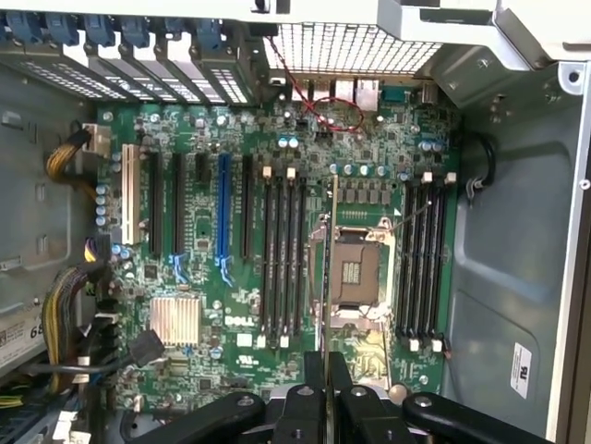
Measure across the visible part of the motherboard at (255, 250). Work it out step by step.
True size ≈ 30.5 cm
Edges: (111, 259), (452, 238)
Size in the image = √((452 - 111)² + (259 - 238)²) = 342 px
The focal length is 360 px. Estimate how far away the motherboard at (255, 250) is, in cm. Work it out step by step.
Distance = focal length × true size / size in the image = 360 × 30.5 / 342 = 32.1 cm
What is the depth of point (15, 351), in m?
0.250
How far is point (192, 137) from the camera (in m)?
0.321
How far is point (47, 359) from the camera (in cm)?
28.4
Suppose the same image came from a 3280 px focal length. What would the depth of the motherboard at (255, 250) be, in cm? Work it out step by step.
Distance = focal length × true size / size in the image = 3280 × 30.5 / 342 = 292.5 cm
